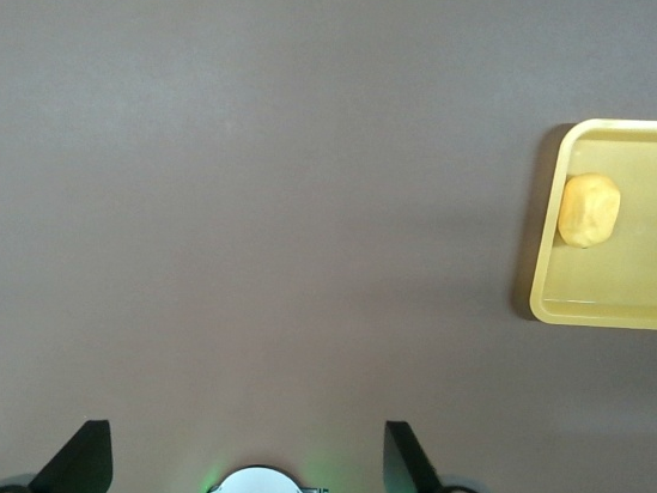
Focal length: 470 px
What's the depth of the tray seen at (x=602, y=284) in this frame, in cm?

Approximately 62.3 cm.

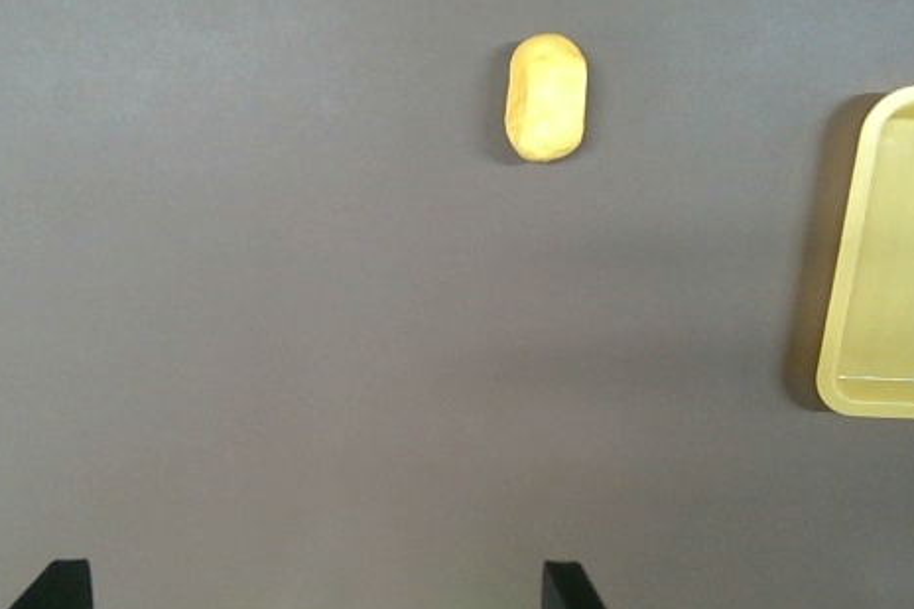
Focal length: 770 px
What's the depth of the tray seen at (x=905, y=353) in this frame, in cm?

Approximately 63.3 cm.

